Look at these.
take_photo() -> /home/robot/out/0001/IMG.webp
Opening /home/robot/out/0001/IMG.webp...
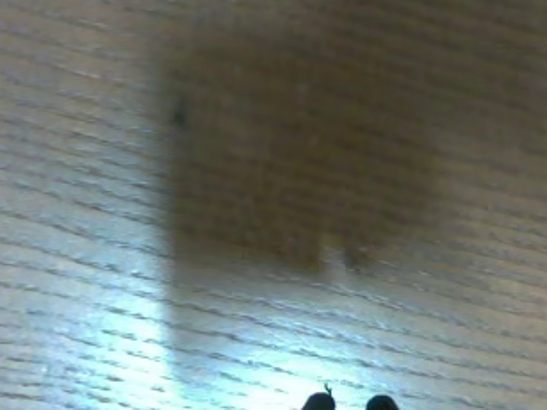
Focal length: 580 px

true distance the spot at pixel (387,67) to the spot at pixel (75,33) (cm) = 5.9
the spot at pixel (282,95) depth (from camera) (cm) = 11.5
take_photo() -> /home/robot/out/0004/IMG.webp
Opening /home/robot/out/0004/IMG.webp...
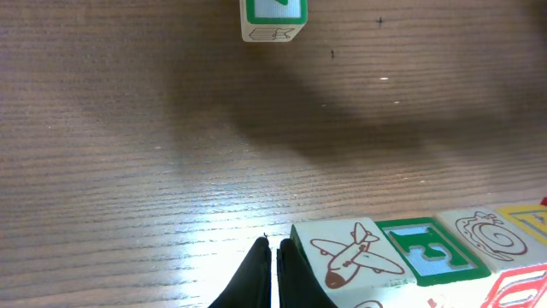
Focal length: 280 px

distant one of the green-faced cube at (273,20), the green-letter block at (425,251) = green-faced cube
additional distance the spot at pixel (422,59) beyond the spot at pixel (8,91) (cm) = 4.4
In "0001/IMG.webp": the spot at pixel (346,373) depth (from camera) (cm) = 12.5
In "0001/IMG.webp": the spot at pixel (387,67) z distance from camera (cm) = 11.4
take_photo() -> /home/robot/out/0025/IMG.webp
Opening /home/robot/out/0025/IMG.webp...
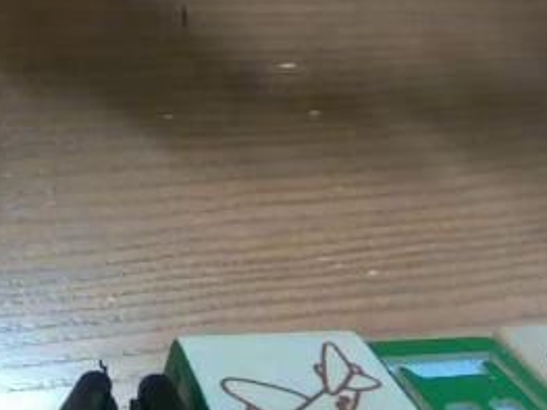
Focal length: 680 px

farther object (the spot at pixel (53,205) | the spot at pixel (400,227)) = spot at pixel (400,227)
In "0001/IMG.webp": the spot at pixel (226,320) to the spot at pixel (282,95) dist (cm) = 4.8
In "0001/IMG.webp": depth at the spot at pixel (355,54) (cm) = 11.4
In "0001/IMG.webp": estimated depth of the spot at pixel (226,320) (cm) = 12.3
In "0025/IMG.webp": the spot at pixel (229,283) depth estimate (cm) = 22.0
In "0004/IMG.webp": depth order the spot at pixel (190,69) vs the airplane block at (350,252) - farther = spot at pixel (190,69)
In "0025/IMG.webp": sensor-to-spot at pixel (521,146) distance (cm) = 27.1
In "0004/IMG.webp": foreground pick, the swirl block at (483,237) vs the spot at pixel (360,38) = swirl block at (483,237)
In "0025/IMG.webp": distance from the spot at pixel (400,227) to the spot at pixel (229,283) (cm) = 6.6
